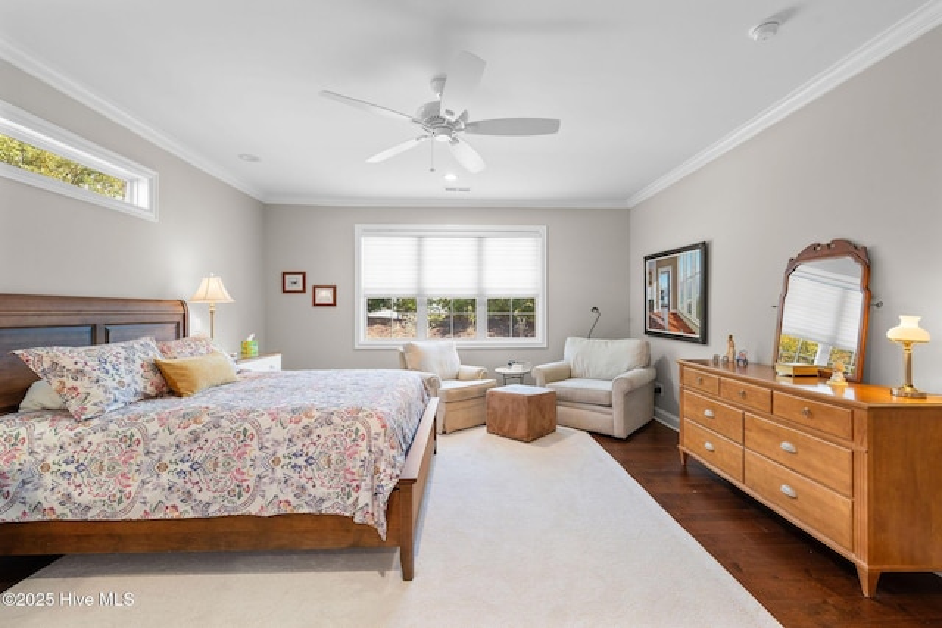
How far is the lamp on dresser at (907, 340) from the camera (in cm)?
206.1
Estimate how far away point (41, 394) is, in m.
2.36
